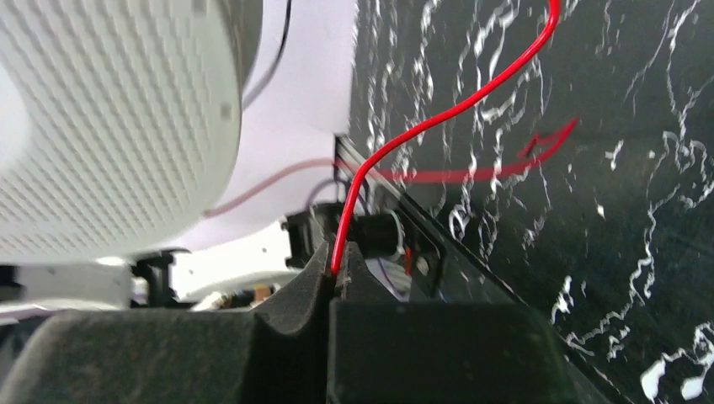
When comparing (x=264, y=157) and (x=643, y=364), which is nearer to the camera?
(x=643, y=364)

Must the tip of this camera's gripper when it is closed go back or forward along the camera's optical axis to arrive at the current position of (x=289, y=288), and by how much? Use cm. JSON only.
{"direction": "back", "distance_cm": 5.5}

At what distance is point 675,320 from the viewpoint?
0.19 metres

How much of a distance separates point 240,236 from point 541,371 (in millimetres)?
777

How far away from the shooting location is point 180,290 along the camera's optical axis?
486 mm

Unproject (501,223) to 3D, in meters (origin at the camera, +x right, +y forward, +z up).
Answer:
(0.122, 0.310, -0.015)

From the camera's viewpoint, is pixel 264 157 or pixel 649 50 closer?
pixel 649 50

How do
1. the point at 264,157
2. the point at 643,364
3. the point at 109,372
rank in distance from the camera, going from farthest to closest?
the point at 264,157, the point at 643,364, the point at 109,372

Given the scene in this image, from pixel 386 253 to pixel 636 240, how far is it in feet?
0.96

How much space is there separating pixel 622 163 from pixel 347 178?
21.19 inches

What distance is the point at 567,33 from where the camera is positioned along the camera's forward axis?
236 millimetres

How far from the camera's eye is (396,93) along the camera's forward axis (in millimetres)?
482

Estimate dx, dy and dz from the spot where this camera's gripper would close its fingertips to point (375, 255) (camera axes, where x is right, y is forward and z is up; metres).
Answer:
(0.030, 0.312, -0.045)

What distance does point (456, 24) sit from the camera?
34.8 cm

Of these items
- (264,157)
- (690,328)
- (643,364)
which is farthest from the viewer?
(264,157)

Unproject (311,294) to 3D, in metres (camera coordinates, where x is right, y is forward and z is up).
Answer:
(-0.011, 0.088, -0.021)

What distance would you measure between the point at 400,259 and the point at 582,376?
26.1 cm

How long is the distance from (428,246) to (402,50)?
0.25 m

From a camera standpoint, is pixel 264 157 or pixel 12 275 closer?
pixel 12 275

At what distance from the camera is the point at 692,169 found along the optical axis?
17.7 centimetres

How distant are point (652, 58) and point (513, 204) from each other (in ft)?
0.43

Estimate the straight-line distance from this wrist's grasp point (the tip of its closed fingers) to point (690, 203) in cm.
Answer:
17.6

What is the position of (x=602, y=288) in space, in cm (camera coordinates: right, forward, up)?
(15.3, 22.6, -5.2)

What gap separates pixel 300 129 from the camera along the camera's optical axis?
2.323 feet

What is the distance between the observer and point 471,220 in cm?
34.9

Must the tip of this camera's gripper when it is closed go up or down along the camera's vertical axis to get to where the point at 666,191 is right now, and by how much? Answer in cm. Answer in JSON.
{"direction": "up", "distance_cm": 2.5}

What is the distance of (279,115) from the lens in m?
0.68
